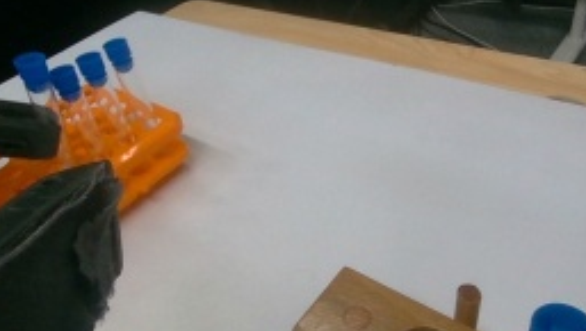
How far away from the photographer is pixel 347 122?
418mm

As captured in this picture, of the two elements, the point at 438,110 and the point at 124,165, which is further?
the point at 438,110

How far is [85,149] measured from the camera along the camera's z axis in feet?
1.191

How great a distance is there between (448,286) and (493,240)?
4.5cm

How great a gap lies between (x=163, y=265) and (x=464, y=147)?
232 millimetres

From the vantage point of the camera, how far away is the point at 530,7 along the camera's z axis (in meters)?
1.869

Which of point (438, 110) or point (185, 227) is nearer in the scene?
point (185, 227)

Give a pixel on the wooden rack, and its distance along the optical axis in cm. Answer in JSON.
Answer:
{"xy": [375, 320], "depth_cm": 17.7}

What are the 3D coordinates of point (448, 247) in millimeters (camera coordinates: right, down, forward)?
(95, 50, 302)

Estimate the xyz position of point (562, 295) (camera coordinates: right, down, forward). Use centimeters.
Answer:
(14.6, 7.1, 26.5)

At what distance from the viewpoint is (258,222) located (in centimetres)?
34.5

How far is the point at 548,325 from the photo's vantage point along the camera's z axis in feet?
0.410

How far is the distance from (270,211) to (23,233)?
286mm

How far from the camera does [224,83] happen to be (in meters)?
0.501

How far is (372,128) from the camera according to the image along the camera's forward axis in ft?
1.331

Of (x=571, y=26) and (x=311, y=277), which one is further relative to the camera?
(x=571, y=26)

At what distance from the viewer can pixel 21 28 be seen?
121.2 centimetres

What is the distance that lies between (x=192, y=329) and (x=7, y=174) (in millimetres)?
182
